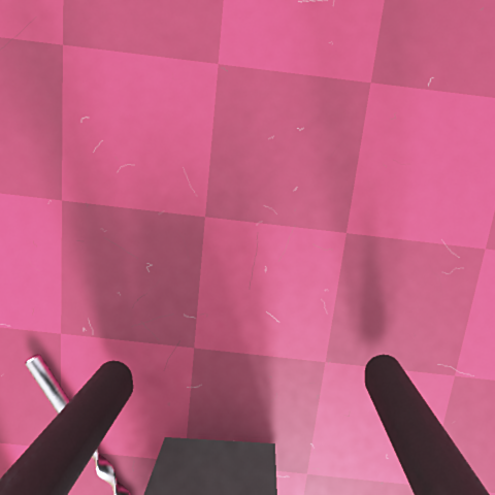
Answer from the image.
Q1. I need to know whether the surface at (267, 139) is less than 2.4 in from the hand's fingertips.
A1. No

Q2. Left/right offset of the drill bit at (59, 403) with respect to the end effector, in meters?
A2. Left: 0.068 m

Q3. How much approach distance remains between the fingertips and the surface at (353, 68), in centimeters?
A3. 0.6 cm

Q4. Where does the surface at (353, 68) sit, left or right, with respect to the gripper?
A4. Right

